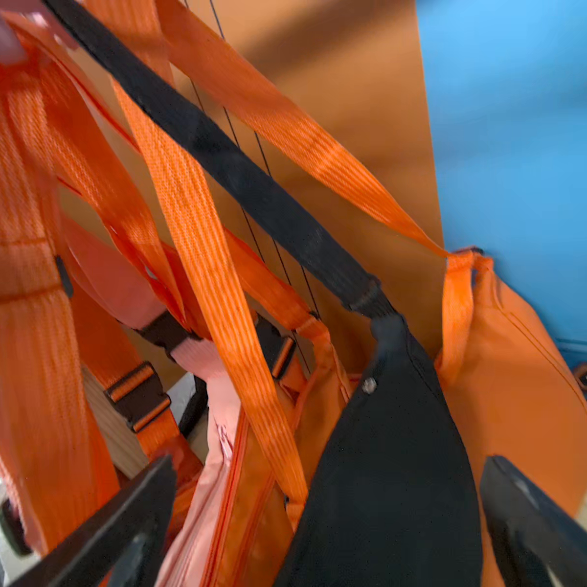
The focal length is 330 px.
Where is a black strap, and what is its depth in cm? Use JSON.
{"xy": [271, 206], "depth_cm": 15.9}
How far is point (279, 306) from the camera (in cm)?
29.5
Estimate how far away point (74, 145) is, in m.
0.171
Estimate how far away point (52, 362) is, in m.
0.135
